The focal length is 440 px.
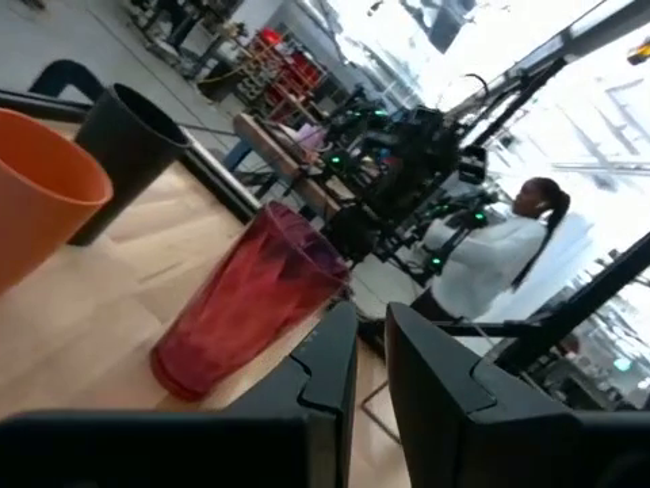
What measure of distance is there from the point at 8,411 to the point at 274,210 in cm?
20.1

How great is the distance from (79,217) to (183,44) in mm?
5396

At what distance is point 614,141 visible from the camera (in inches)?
159.46

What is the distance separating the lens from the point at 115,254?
0.423 meters

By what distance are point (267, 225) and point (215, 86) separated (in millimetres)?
5155

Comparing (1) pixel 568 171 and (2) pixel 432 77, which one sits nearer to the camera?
(1) pixel 568 171

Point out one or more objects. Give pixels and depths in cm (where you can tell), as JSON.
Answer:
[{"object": "small orange cup", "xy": [2, 204], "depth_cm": 22.7}, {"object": "black cup", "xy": [133, 149], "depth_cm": 35.0}, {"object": "larger translucent red-pink cup", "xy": [245, 305], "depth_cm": 31.0}, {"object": "person", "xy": [496, 258]}]

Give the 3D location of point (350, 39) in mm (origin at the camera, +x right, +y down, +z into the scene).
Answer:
(293, -2356, 5071)

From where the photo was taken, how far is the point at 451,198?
590mm

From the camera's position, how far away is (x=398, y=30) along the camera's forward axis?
4.965 meters

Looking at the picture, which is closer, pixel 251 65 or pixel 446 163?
pixel 446 163

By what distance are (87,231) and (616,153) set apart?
486.6cm

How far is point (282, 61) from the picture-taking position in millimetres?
4987

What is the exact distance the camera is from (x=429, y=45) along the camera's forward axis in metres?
4.912

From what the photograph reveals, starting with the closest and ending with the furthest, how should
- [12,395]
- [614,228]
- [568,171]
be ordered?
[12,395]
[614,228]
[568,171]

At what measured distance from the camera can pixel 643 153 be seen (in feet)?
12.711

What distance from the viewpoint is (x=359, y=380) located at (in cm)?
63.6

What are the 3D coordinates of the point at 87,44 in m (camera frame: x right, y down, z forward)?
(-2.005, -1.687, 3.744)
